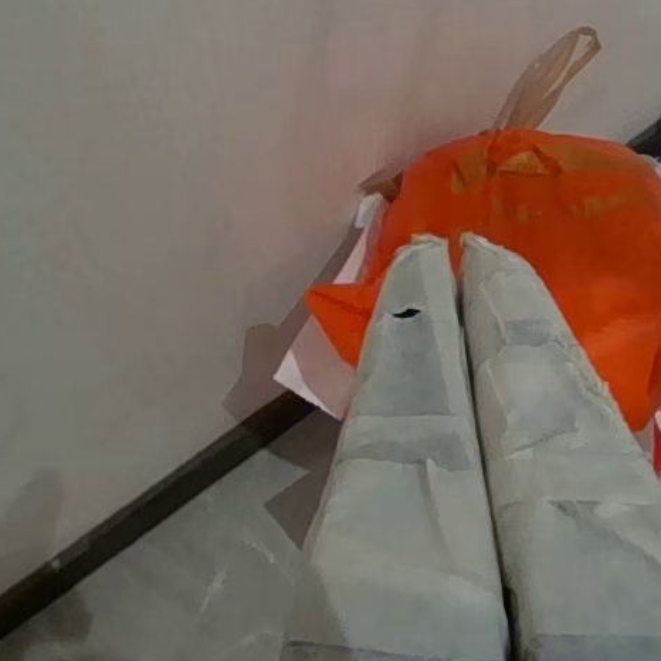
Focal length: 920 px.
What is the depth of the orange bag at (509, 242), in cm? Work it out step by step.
Real size ≈ 20.0 cm
Opposite edges: (432, 151), (652, 411)
Size in pixels = √((652 − 432)² + (411 − 151)²) = 341 px
Distance from the camera = focal length × real size / size in pixels = 920 × 20.0 / 341 = 54.0 cm
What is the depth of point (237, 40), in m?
0.424
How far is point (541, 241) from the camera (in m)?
0.515
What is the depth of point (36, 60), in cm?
35.9
